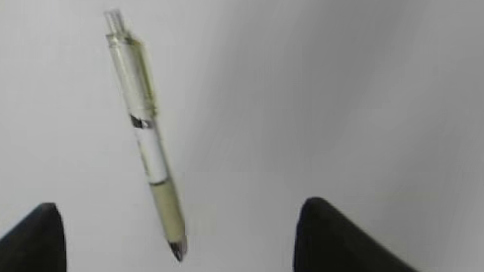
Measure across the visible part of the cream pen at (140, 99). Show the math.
Physical span ≈ 14.5 cm
Endpoints: (115, 10), (185, 254)
Span in pixels = √((185 - 115)² + (254 - 10)²) = 254 px
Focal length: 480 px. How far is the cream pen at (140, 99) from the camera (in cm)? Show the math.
Depth = focal length · physical span / span in pixels = 480 · 14.5 / 254 = 27.4 cm
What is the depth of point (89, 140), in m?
0.268
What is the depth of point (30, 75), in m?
0.255
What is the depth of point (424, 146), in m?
0.271
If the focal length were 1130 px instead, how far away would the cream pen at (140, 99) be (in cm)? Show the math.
Depth = focal length · physical span / span in pixels = 1130 · 14.5 / 254 = 64.5 cm
